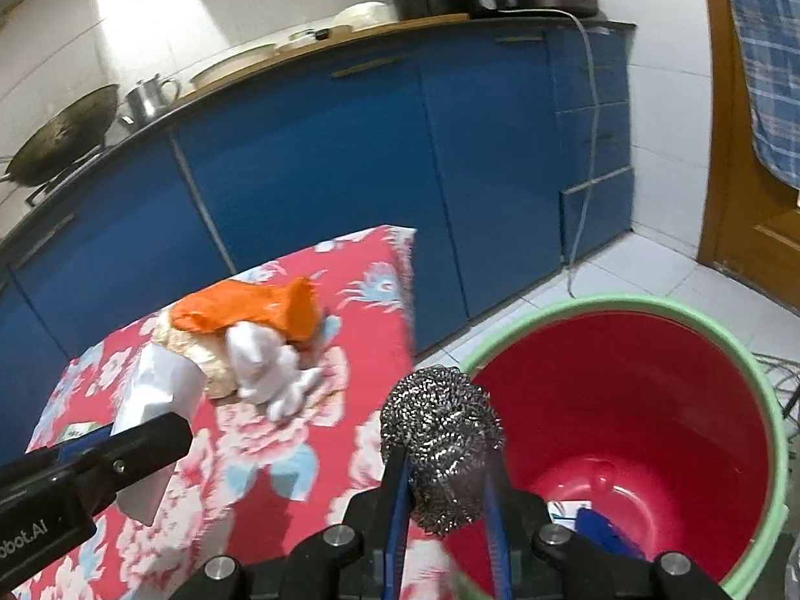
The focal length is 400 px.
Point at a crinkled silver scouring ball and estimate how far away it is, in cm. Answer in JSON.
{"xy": [440, 442], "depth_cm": 11.7}
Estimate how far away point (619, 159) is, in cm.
109.4
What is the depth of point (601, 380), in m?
0.338
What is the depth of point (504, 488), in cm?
9.6
